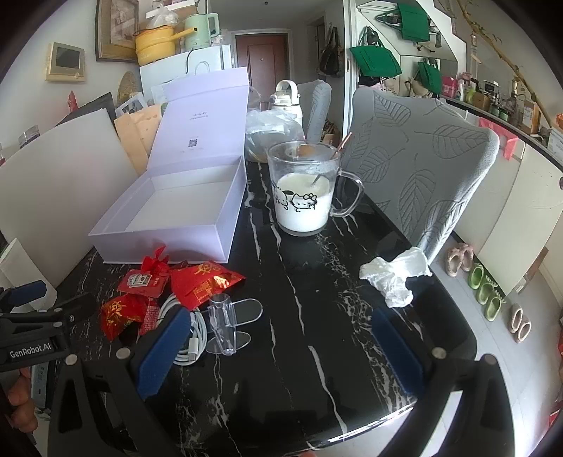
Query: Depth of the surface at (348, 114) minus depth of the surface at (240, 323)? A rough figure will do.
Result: 1581 mm.
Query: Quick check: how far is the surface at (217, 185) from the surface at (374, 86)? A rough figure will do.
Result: 1896 mm.
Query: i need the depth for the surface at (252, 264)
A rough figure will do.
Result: 261 mm.
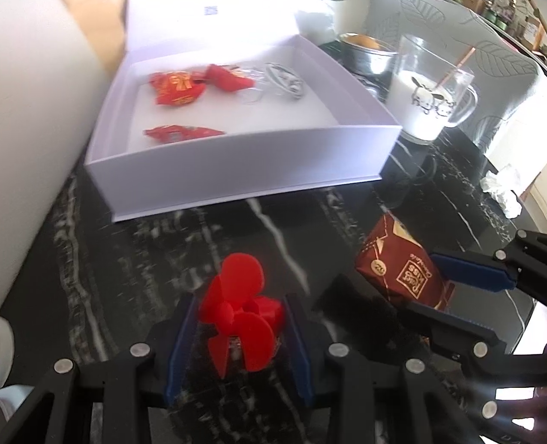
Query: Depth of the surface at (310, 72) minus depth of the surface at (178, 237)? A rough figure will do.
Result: 118 mm.
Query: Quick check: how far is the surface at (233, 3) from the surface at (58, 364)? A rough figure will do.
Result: 402 mm.
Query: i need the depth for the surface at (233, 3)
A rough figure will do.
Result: 262 mm.
